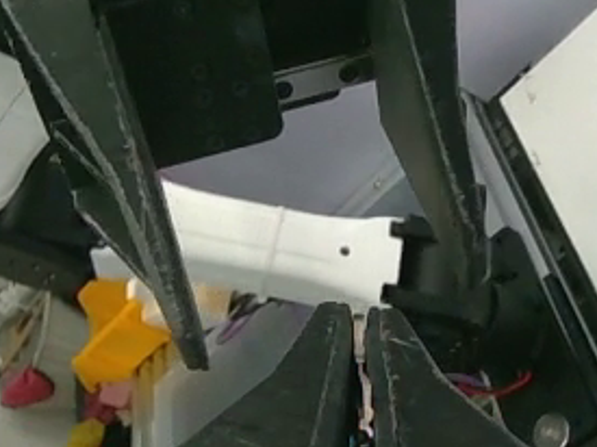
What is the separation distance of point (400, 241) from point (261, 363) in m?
0.379

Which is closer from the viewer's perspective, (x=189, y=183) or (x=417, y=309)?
(x=417, y=309)

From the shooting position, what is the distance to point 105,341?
3.452 feet

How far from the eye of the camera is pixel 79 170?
22.9 cm

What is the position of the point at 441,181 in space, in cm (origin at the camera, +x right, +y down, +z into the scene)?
(3.1, -0.9, 18.0)

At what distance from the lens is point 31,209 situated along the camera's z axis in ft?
1.722

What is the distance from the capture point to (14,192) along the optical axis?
51.0 centimetres

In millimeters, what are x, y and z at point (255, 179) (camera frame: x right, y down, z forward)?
(-43, -46, 892)

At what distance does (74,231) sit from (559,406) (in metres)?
0.345

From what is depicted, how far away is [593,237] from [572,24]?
0.856ft

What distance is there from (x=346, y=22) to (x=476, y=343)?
0.412m

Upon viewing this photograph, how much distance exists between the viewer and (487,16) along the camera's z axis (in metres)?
0.777

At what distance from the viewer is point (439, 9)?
18.2 centimetres

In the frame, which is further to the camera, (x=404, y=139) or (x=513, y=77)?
(x=513, y=77)

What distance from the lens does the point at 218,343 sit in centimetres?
98.3

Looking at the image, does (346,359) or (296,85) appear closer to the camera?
(346,359)

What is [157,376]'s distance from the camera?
3.510ft

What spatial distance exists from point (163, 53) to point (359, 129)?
2.162ft

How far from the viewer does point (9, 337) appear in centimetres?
265.8

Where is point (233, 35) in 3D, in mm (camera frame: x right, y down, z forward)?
(-15, -46, 209)

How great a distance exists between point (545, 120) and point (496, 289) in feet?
0.651

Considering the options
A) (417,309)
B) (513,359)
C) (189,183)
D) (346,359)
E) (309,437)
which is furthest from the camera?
(189,183)

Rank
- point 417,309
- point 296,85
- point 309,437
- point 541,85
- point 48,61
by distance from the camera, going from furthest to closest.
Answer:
point 541,85
point 417,309
point 296,85
point 48,61
point 309,437
